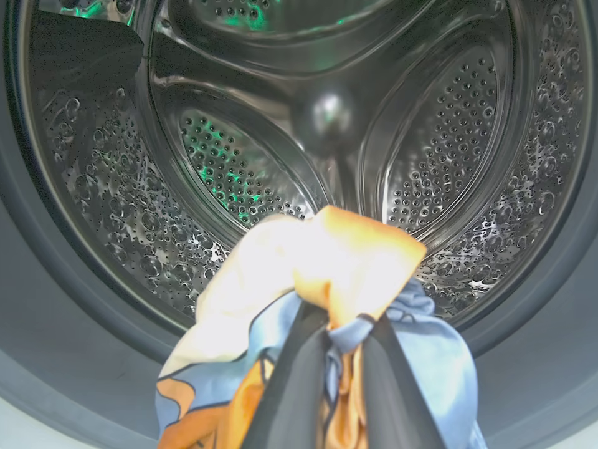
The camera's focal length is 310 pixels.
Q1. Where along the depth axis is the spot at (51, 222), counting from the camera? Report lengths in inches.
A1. 5.6

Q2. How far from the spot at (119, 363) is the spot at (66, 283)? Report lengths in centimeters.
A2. 4.1

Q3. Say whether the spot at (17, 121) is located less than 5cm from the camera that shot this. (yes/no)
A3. no

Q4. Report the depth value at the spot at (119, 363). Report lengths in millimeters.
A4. 144

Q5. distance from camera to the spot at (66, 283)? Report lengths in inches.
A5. 5.5

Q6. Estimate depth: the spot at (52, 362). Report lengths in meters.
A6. 0.125

